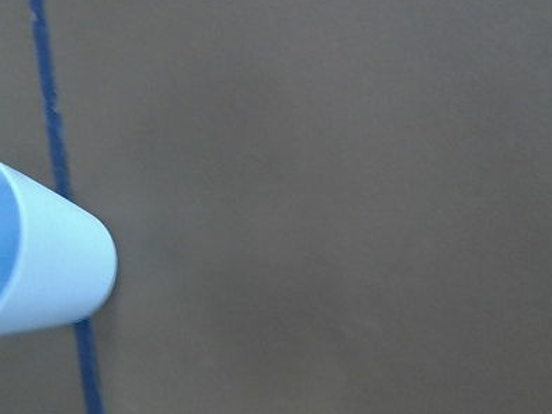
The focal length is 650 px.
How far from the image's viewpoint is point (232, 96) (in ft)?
1.07

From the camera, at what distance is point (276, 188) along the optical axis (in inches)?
12.23

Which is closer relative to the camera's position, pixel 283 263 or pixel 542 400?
pixel 542 400

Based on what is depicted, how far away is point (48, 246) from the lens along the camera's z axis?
0.27 metres

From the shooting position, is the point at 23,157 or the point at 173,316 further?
the point at 23,157

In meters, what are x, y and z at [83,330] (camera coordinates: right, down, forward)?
(-0.097, 0.063, 0.327)

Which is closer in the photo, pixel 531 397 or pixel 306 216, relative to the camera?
pixel 531 397

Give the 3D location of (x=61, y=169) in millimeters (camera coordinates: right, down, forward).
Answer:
(-115, -20, 351)

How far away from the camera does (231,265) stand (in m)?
0.31

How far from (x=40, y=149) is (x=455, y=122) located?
21.9 cm

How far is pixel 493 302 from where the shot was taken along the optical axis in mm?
271

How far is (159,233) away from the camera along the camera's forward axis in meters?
0.33

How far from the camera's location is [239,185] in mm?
317

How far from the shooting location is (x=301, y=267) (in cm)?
29.9

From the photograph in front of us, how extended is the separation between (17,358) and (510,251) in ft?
0.82

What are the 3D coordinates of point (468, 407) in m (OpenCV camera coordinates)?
(0.080, 0.083, 0.265)

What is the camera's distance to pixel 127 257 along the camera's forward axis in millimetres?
328

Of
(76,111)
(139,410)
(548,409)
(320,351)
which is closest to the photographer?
(548,409)

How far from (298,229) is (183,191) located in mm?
64

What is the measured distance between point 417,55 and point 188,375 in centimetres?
18.4

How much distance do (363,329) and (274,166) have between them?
8.8 centimetres

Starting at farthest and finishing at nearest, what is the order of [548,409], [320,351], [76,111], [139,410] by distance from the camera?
[76,111] → [139,410] → [320,351] → [548,409]

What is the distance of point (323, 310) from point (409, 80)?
113mm
